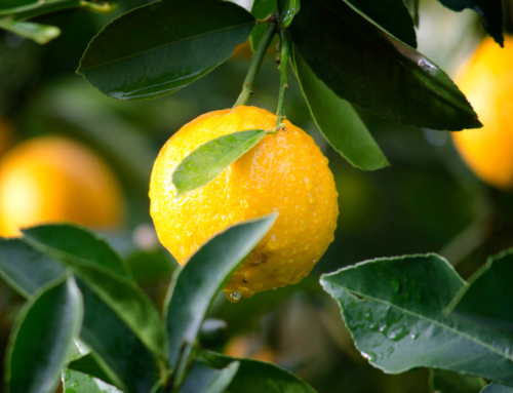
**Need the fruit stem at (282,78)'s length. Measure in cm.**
Roughly 3.6 centimetres

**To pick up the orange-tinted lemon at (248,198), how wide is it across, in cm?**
Roughly 6.8 centimetres

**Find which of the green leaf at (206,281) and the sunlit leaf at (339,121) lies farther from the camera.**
The sunlit leaf

